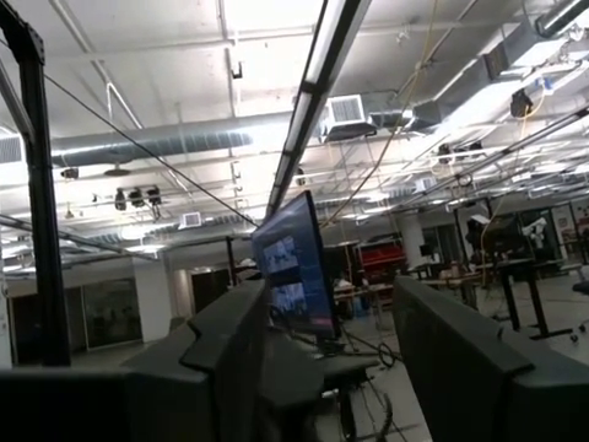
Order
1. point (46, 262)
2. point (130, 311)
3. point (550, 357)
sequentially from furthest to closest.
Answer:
1. point (130, 311)
2. point (46, 262)
3. point (550, 357)

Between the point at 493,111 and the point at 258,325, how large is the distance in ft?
16.569

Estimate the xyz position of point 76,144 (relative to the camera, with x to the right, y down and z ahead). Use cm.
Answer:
(-190.1, -66.9, 345.8)

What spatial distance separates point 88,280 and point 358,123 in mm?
4009

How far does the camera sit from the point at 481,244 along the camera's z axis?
4.969m

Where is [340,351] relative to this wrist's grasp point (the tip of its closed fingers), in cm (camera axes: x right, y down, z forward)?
(15.9, 46.2, 135.2)

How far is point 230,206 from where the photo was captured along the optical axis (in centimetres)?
536.3

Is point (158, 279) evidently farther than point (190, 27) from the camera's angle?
Yes

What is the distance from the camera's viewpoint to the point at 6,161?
10.952ft

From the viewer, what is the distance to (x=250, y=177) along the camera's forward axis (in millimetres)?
5264

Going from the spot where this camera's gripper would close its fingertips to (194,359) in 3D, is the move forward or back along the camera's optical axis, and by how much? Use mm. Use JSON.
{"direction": "back", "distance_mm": 47}

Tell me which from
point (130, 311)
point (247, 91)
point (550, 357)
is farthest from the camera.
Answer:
point (130, 311)

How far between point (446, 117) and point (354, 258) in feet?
7.232

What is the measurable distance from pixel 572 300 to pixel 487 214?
5.291 feet

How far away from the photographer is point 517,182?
5.568 metres

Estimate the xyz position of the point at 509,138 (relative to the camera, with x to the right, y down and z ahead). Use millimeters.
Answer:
(2773, -1066, 5101)

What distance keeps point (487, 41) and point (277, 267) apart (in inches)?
120.89

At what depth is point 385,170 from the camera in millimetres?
5483

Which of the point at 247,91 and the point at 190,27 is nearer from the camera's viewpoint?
the point at 190,27

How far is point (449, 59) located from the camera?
138.68 inches

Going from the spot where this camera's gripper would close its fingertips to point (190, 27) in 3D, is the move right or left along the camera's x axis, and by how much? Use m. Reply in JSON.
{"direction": "left", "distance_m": 0.730}

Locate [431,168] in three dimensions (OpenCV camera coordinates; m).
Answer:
(1.907, -0.726, 5.543)

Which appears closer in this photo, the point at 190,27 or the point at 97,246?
the point at 190,27

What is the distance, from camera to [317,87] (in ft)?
7.656

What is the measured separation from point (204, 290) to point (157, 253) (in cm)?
81.0

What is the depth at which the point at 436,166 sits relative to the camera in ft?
18.155

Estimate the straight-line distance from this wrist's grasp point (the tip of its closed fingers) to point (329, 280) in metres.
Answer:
1.030
